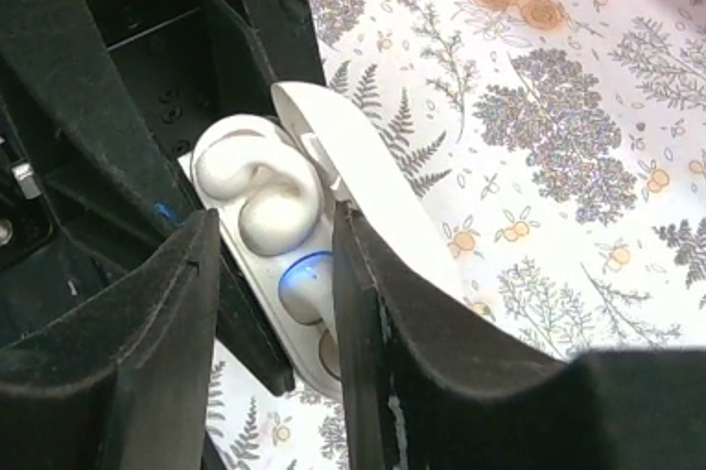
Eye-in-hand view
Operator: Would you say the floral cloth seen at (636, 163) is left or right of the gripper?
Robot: right
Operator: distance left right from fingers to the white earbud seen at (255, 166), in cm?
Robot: 0.4 left
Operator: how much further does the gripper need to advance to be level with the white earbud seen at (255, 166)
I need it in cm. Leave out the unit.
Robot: 1.2
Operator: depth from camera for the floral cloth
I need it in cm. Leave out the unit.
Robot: 46.7
